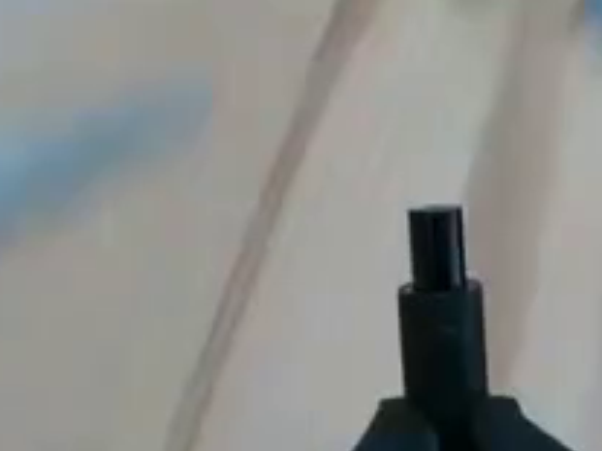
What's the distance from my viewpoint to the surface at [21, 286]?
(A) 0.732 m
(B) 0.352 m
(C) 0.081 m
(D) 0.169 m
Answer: D
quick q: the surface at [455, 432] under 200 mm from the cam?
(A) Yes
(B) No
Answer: A
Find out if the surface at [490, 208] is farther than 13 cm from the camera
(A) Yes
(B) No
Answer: A
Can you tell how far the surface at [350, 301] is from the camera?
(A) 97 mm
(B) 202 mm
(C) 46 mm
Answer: B
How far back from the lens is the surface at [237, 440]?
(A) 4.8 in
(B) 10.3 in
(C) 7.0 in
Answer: C
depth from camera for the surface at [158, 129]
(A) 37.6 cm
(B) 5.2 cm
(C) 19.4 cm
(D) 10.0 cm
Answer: C
